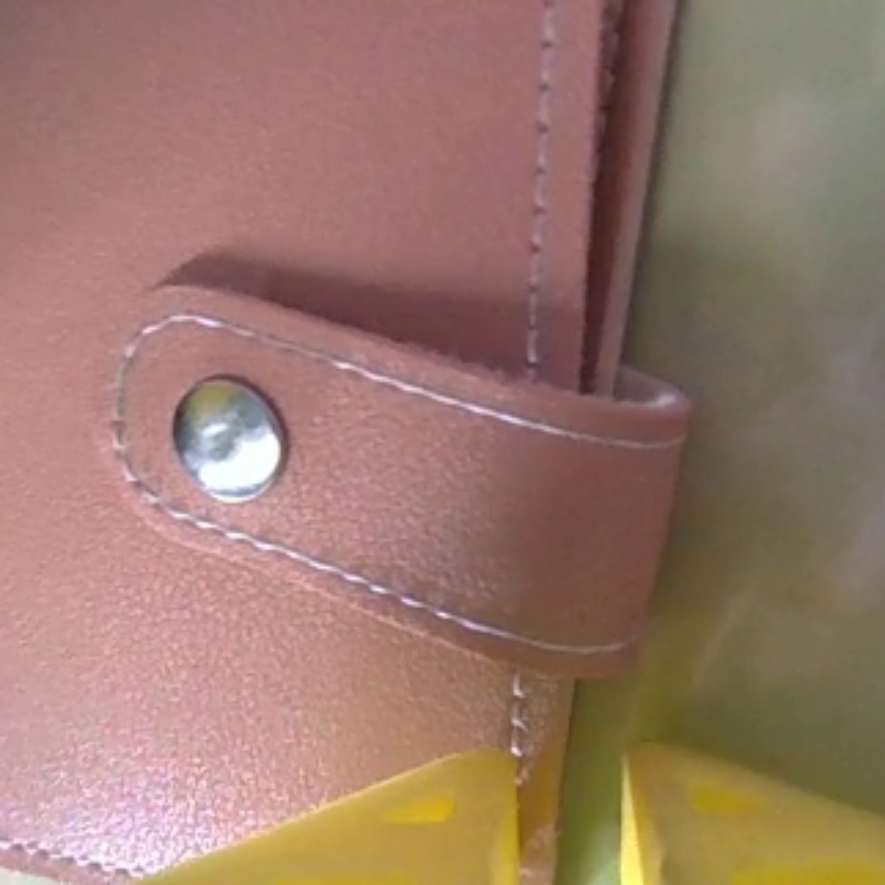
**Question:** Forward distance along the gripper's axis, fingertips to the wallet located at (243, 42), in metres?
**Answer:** 0.013 metres

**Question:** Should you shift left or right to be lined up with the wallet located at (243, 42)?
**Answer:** Left

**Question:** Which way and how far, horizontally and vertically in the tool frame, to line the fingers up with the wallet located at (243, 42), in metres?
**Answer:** Left 0.025 metres, up 0.061 metres

